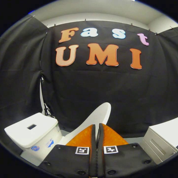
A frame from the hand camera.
The spot at pixel 156,96 lies at roughly 803 mm from the camera.
The camera is separated from the spot at pixel 33,60 by 919 mm.
The spot at pixel 95,103 is at a depth of 1034 mm.
Seen from the camera, the spot at pixel 96,93 lies at a depth of 1005 mm.
The camera sees the spot at pixel 137,69 at a depth of 837 mm.
Measured from the camera, the spot at pixel 131,136 is 953 mm away.
From the viewpoint of this photo, the spot at pixel 81,47 is 947 mm away.
